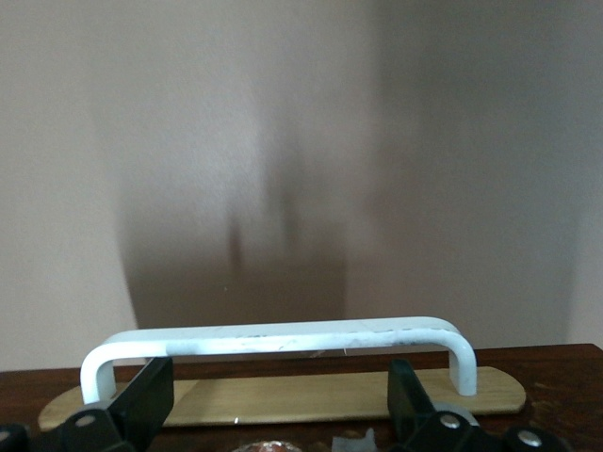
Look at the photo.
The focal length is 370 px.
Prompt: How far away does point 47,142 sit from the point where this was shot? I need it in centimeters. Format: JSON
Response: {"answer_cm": 27.2}

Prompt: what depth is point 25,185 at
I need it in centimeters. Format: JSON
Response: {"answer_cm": 28.1}

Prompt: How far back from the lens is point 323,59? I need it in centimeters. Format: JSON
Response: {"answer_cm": 24.9}

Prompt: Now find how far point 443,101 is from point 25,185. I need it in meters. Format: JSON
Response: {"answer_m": 0.319}

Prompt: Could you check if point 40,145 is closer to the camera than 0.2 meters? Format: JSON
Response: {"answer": false}

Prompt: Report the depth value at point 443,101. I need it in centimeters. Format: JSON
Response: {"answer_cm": 25.4}

